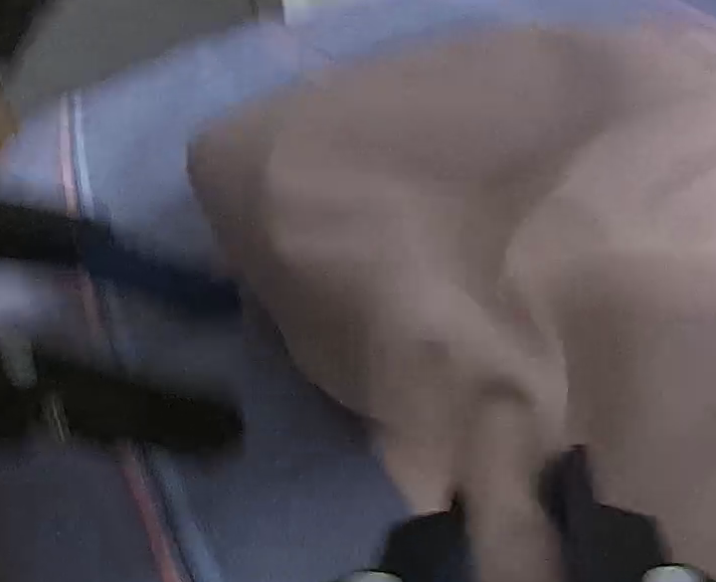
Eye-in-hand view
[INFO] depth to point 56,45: 46.2 inches
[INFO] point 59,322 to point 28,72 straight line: 50.2 inches
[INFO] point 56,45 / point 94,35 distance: 3.7 inches
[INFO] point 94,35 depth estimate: 47.1 inches
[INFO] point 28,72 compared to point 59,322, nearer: Point 59,322
